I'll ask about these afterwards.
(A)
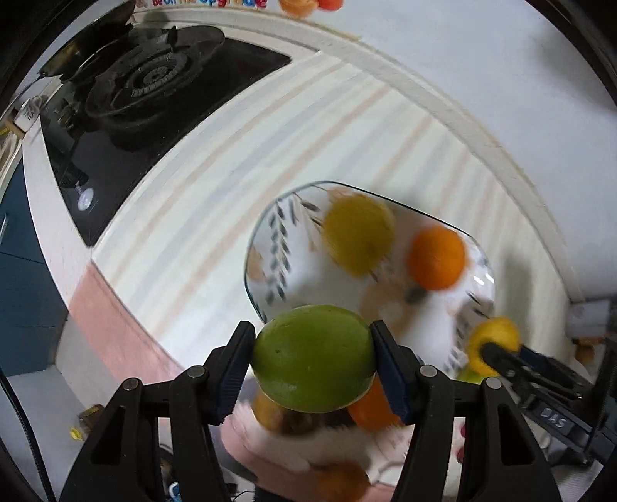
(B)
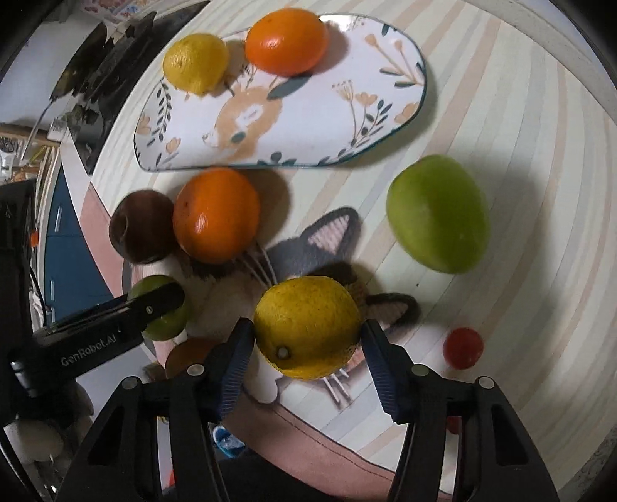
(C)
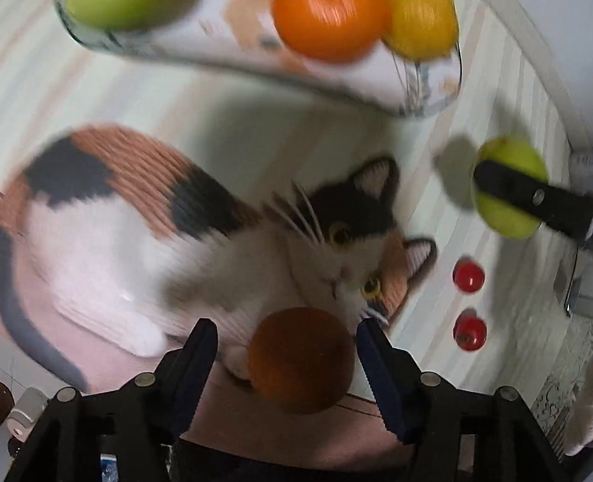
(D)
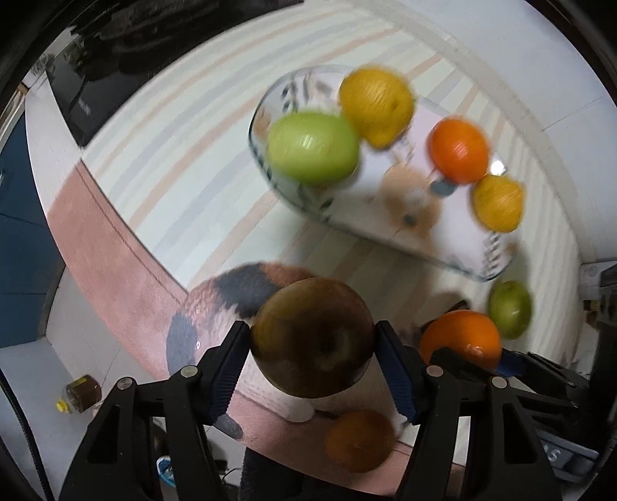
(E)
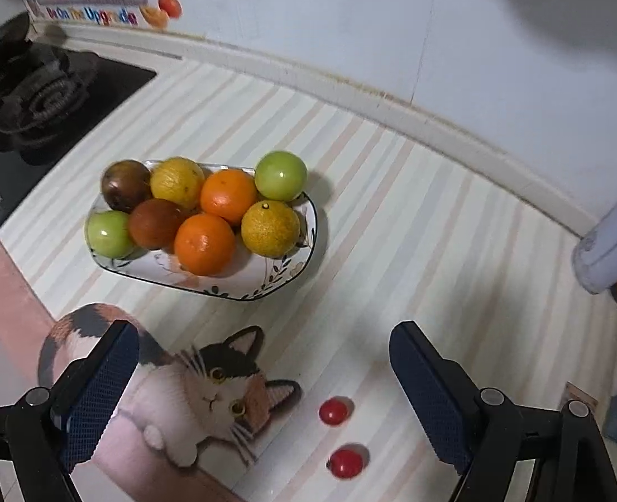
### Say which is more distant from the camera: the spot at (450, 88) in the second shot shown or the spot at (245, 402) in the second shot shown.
the spot at (245, 402) in the second shot shown

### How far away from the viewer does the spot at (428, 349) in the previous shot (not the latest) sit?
136 millimeters

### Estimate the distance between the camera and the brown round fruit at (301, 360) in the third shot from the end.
120 millimeters

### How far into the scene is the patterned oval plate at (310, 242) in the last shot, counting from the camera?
353 millimeters

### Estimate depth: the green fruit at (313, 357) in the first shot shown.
92 millimeters

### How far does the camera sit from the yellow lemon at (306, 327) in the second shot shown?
97 millimeters

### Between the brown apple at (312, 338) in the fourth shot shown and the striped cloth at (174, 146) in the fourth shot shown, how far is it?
197 millimeters

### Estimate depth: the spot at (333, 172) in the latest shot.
426 millimeters

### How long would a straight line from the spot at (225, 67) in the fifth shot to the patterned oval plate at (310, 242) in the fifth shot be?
382 millimeters

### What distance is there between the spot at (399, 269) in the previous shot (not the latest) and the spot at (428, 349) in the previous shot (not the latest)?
71 millimeters

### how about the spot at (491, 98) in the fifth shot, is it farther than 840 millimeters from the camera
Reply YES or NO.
NO

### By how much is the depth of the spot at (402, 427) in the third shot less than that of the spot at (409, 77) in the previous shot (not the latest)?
146 millimeters

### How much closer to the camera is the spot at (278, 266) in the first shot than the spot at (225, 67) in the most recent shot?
314 millimeters

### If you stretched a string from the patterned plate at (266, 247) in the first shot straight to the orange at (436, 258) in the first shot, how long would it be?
152 millimeters

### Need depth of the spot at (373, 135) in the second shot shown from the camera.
118 millimeters

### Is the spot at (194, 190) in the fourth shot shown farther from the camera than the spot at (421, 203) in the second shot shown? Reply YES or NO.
YES

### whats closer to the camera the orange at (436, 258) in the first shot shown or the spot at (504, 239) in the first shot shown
the orange at (436, 258) in the first shot shown

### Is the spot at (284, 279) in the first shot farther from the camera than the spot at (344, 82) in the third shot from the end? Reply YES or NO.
YES

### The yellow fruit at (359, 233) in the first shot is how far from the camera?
170 millimeters

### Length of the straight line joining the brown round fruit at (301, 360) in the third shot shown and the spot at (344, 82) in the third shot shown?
147 millimeters

